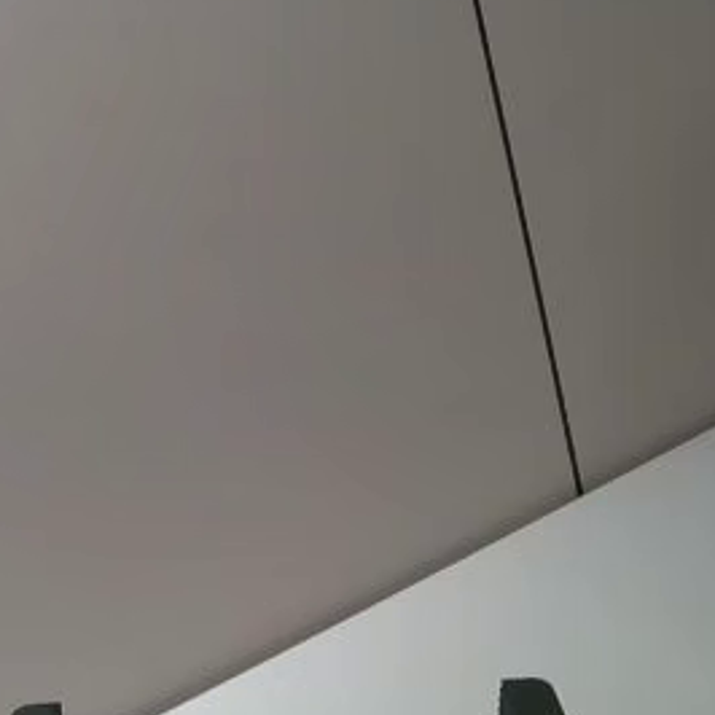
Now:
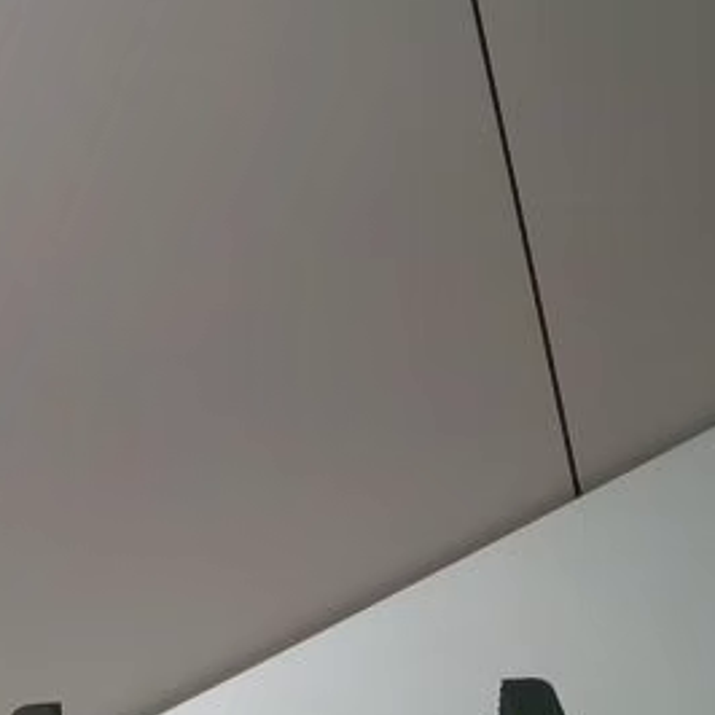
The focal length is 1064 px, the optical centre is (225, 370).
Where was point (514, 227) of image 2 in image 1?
[516, 224]
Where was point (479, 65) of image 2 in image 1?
[480, 62]
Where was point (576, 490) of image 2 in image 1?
[578, 489]
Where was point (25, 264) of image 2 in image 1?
[25, 262]
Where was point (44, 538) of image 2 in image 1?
[44, 537]
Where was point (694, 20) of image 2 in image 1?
[696, 16]
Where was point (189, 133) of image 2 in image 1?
[189, 130]
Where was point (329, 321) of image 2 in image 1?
[330, 319]
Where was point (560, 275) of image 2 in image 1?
[562, 272]
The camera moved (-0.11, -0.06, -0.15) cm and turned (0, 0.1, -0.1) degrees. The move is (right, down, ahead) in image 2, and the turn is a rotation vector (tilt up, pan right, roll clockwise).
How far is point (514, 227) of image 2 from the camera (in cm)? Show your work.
In image 1: (516, 224)
Lens distortion: small
Corrected for the turn = (516, 224) rotated by (0, -0.1, 0.1) degrees = (514, 225)
Shift in y = 225 - 227 = -2 px, too small to triangulate
Depth ≈ 63.7 cm
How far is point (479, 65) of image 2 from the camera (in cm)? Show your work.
In image 1: (480, 62)
Lens distortion: small
Corrected for the turn = (480, 62) rotated by (0, -0.1, 0.1) degrees = (479, 63)
Shift in y = 63 - 65 = -2 px, too small to triangulate
Depth ≈ 60.8 cm
